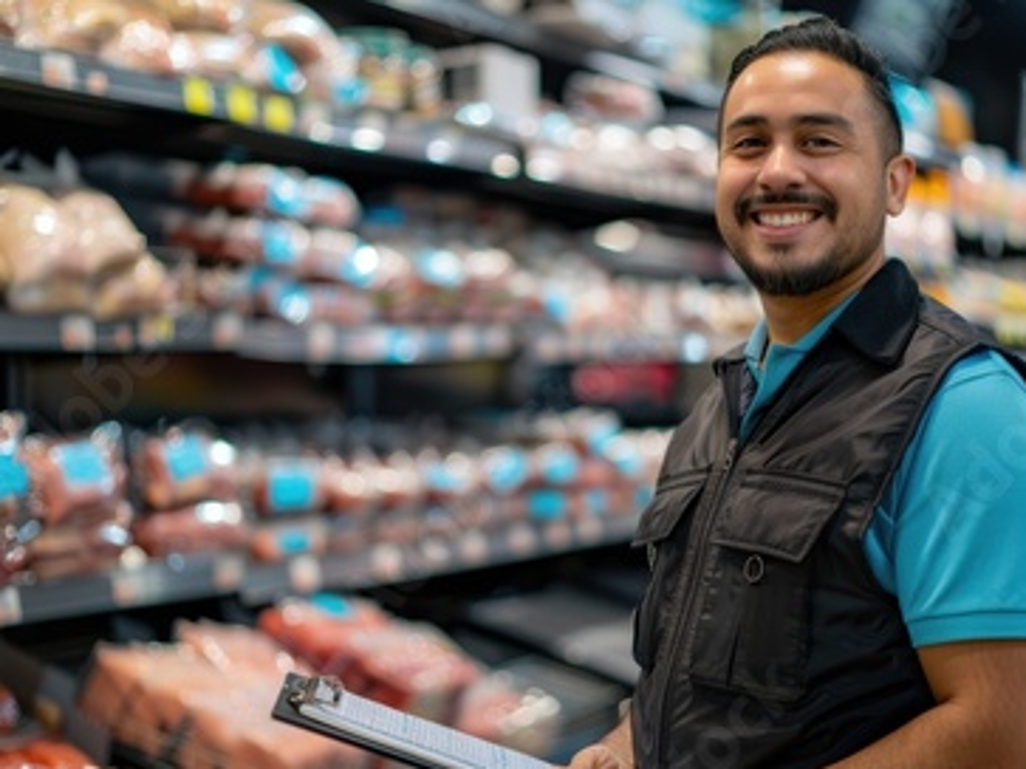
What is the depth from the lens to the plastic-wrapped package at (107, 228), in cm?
219.1
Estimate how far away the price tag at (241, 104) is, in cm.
231.1
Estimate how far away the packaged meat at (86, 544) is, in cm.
217.8
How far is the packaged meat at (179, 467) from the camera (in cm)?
244.7
